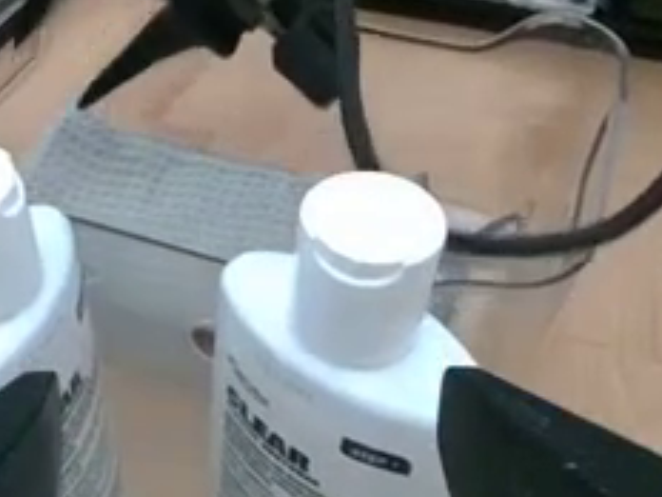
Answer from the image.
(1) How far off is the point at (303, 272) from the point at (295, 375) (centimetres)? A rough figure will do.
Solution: 2 centimetres
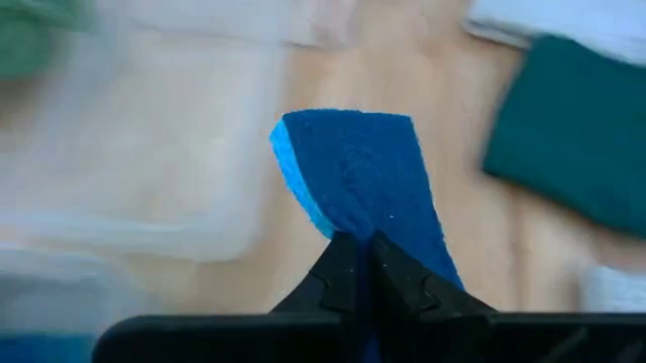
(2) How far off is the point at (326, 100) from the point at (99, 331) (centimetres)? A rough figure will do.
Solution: 22 centimetres
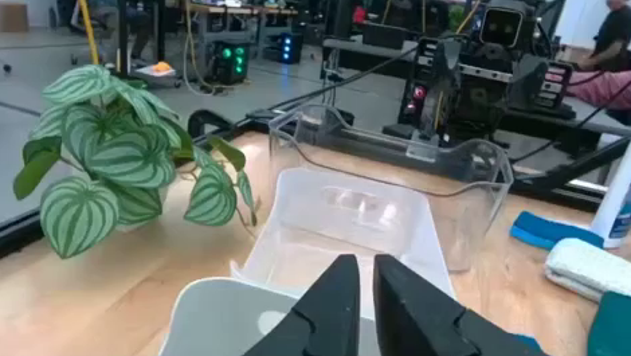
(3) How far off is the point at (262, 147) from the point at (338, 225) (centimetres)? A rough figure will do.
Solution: 32 centimetres
